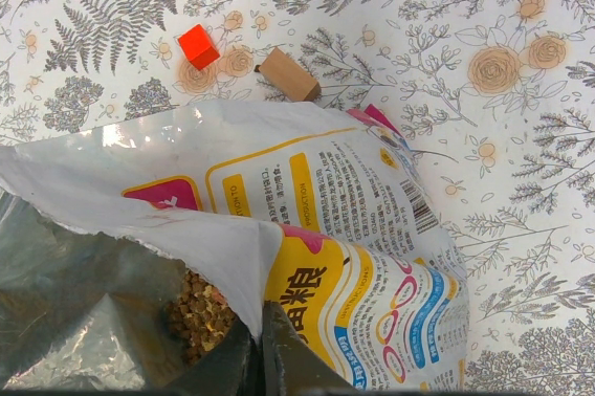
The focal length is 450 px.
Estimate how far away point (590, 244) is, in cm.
36.1
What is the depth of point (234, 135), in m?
0.20
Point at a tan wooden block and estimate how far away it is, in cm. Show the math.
Pixel: (281, 70)
Edge pixels: (266, 57), (314, 98)
Span in pixels = √((314 - 266)² + (98 - 57)²) = 63 px
Actual span ≈ 5.5 cm
Depth = focal length × actual span / span in pixels = 450 × 5.5 / 63 = 39.3 cm
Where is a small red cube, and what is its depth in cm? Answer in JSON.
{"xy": [197, 46], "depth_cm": 40.6}
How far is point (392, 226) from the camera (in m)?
0.24
